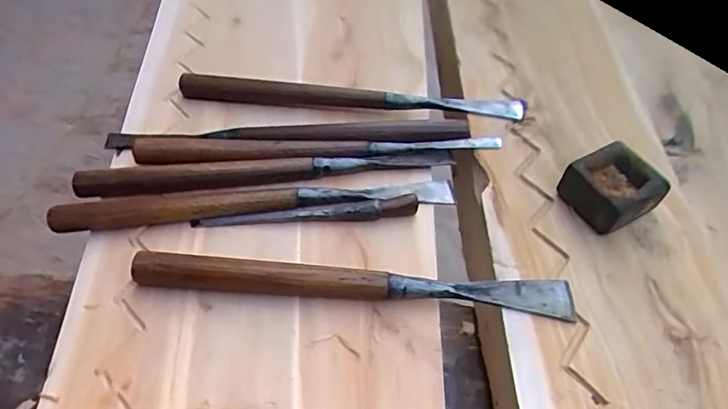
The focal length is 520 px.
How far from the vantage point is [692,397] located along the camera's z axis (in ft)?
0.888

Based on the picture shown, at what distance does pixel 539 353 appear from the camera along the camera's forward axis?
28.2cm

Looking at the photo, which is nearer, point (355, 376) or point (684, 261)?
point (355, 376)

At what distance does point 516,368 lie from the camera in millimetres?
276

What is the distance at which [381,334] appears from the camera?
0.961 ft

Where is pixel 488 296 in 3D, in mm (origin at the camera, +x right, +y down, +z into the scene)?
(72, 54, 300)

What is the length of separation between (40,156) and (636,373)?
1282mm

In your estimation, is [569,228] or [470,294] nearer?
[470,294]

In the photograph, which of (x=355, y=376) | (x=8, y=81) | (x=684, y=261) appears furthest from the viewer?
(x=8, y=81)

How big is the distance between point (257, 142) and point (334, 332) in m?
0.146

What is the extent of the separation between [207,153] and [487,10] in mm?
309

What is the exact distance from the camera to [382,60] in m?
0.466

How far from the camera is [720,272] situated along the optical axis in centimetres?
32.0

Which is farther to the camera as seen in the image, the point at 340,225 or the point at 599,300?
the point at 340,225

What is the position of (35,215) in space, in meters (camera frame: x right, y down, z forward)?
(-0.690, 0.023, 1.087)

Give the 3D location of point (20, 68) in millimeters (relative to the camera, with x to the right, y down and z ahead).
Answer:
(-908, -360, 1368)

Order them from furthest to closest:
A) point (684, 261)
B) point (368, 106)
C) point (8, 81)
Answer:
point (8, 81) → point (368, 106) → point (684, 261)

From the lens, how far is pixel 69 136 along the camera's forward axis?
1208 millimetres

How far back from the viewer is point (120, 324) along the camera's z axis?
291 millimetres

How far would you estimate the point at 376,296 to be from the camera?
299 mm

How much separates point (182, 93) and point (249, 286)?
186mm

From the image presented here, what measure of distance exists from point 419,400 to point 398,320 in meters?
0.046

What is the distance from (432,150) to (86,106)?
3.937 ft
